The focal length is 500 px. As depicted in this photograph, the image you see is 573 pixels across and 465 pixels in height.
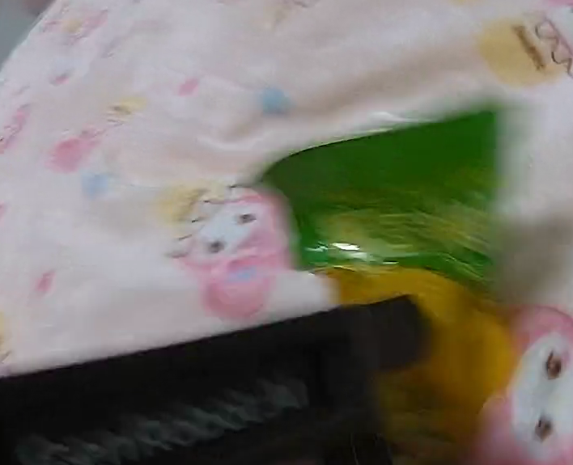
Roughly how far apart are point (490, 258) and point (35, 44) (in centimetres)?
83.3

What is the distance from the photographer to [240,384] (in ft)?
0.182

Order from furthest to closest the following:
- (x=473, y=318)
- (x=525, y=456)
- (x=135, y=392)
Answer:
(x=473, y=318) → (x=525, y=456) → (x=135, y=392)

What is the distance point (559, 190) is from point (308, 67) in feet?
0.532

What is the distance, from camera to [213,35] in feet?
1.280

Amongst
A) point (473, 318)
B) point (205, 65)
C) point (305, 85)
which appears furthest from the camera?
point (205, 65)

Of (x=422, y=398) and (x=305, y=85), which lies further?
(x=305, y=85)

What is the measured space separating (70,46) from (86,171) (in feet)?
1.204

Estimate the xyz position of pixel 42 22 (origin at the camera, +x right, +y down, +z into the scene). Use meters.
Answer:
(-0.468, -0.414, 0.825)

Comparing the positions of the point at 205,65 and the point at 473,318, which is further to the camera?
the point at 205,65

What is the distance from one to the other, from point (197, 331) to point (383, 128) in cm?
13.1

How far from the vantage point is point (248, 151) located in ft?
0.914

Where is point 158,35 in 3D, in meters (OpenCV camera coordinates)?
(-0.126, -0.196, 0.459)

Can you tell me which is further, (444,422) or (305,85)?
(305,85)

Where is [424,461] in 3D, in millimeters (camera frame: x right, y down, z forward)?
(45, 74, 146)

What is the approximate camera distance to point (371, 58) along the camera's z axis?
0.259m

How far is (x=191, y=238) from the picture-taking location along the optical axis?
26.0 cm

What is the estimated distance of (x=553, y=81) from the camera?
0.197 m

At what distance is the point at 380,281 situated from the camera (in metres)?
0.160

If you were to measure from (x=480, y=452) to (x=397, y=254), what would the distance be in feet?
0.232

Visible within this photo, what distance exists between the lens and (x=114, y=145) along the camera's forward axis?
359mm

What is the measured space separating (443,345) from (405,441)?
3.4cm

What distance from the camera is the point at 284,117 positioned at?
0.906 ft
